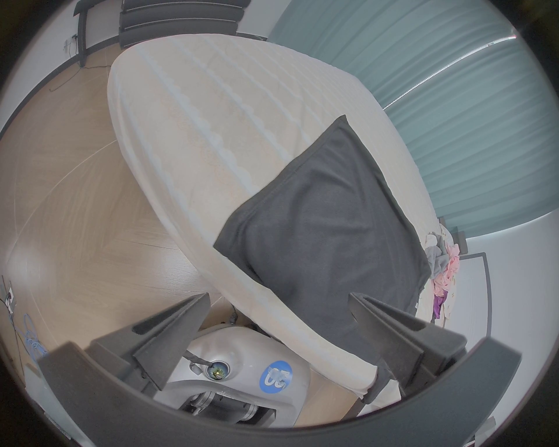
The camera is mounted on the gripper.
The direct distance between the surface at (279, 330) and the surface at (263, 157) works out to twenty-three centimetres.
The surface at (263, 157) appears at a camera distance of nineteen centimetres.
As the crow flies, the surface at (307, 248) to the surface at (298, 258) is two centimetres.
The surface at (307, 248) appears at a camera distance of eighteen centimetres.
The camera is separated from the surface at (279, 330) by eighteen centimetres.
The surface at (298, 258) is at a depth of seventeen centimetres.
The estimated depth of the surface at (350, 268) from the camera is twenty-one centimetres.
